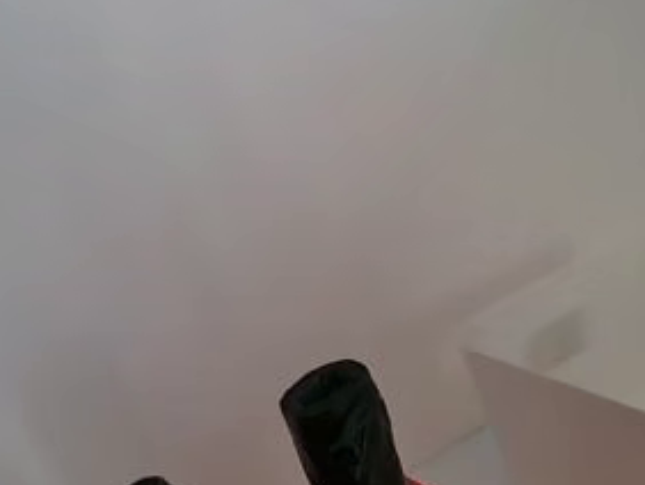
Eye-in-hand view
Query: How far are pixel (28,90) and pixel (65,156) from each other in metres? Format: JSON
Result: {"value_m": 0.038}
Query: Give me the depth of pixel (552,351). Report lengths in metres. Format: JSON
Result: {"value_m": 0.581}
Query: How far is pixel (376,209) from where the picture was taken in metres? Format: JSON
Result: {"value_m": 0.583}
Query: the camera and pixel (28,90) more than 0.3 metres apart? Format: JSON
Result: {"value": true}
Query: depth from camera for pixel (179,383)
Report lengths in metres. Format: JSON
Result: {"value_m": 0.529}
